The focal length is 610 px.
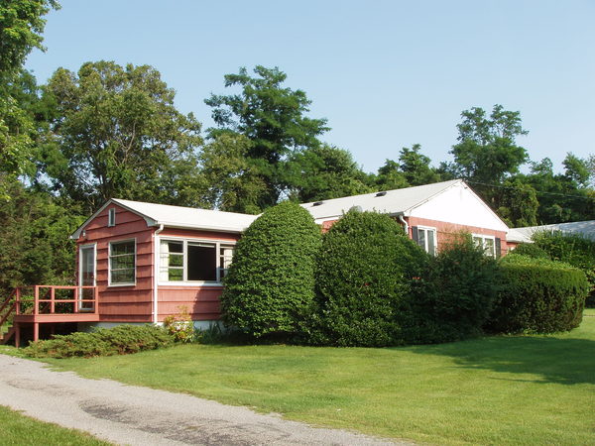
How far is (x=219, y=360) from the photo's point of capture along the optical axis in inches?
537

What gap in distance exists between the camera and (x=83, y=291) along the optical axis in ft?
66.1

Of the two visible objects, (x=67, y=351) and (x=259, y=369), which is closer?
(x=259, y=369)

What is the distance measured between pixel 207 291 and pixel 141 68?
28966mm

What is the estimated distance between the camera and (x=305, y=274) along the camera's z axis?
15.8m

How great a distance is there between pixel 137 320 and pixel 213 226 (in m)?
3.55

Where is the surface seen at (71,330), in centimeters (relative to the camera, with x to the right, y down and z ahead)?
(-751, 358, 2036)

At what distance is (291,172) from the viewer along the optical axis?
47.6m

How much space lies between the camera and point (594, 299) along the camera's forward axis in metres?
29.2

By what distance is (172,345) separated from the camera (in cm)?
1672

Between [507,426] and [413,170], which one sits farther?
[413,170]

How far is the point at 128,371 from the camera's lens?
12.2 meters

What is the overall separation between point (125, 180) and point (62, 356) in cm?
2348

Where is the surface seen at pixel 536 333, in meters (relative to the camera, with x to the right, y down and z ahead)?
(6.65, 3.07, 16.98)

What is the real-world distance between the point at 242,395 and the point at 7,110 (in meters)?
15.4

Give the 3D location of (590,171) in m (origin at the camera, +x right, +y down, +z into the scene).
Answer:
(29.51, -5.14, 61.62)

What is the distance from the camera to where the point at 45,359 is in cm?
1483

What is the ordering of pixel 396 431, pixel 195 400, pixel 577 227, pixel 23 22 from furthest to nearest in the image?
1. pixel 577 227
2. pixel 23 22
3. pixel 195 400
4. pixel 396 431

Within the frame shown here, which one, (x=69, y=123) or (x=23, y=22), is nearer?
(x=23, y=22)

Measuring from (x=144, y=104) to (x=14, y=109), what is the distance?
16.8 m

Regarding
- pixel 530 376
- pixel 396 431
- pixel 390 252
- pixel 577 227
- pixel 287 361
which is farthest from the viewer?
pixel 577 227

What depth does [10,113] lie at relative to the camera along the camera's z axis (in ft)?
66.8

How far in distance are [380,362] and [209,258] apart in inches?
369
